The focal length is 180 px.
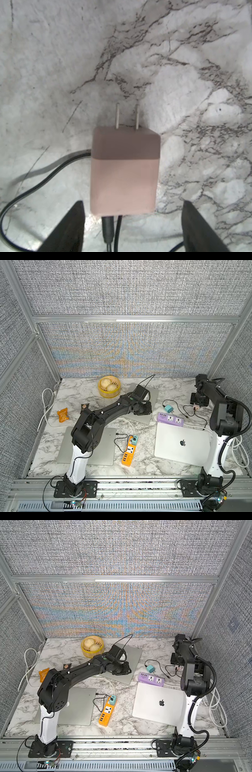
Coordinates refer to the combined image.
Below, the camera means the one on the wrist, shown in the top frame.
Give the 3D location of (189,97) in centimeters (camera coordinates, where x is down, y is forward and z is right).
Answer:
(-2.1, 13.6, 4.9)

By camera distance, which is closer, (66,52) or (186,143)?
(66,52)

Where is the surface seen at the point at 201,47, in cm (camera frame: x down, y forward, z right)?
(-5.4, 12.6, 5.6)

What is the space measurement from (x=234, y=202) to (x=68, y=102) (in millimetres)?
164

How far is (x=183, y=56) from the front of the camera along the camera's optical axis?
12.6 centimetres

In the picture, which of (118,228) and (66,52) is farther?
(118,228)

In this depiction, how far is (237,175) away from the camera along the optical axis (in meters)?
0.159

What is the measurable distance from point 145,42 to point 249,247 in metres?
0.204

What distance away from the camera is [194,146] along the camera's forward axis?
0.478ft

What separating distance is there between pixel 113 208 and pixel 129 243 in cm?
6.6

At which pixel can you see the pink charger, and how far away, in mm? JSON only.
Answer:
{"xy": [124, 172], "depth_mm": 106}

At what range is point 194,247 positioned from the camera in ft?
0.281

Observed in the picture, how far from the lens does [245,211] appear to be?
169 mm

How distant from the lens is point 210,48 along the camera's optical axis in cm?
12.8

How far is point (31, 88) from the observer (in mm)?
115

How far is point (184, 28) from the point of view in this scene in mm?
121

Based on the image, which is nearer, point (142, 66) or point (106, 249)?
point (142, 66)

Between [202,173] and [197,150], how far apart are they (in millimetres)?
21
